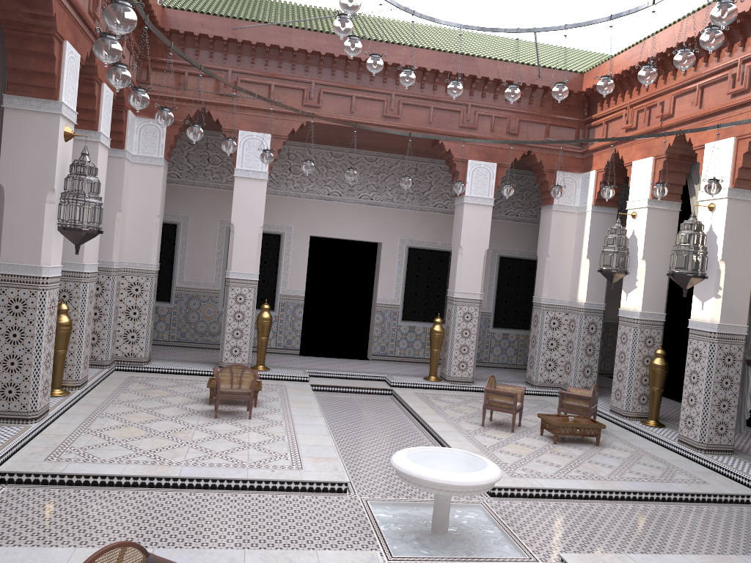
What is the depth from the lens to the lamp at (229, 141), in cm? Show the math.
Edge pixels: (233, 88), (233, 153)
Real size across the view ~ 33.7 cm
Size in pixels = 153 - 88 = 65 px
Focal length ~ 650 px
Distance = focal length * real size / size in pixels = 650 * 33.7 / 65 = 337.0 cm
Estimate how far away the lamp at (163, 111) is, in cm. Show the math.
Edge pixels: (171, 48), (167, 126)
Real size across the view ~ 33.4 cm
Size in pixels = sqrt((171 - 167)**2 + (126 - 48)**2) = 78 px
Distance = focal length * real size / size in pixels = 650 * 33.4 / 78 = 278.3 cm
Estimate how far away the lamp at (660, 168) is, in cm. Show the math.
Edge pixels: (664, 139), (658, 200)
Real size across the view ~ 33.0 cm
Size in pixels = sqrt((664 - 658)**2 + (200 - 139)**2) = 61 px
Distance = focal length * real size / size in pixels = 650 * 33.0 / 61 = 351.6 cm
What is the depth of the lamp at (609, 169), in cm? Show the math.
Edge pixels: (612, 144), (611, 198)
Real size across the view ~ 31.4 cm
Size in pixels = sqrt((612 - 611)**2 + (198 - 144)**2) = 54 px
Distance = focal length * real size / size in pixels = 650 * 31.4 / 54 = 378.0 cm
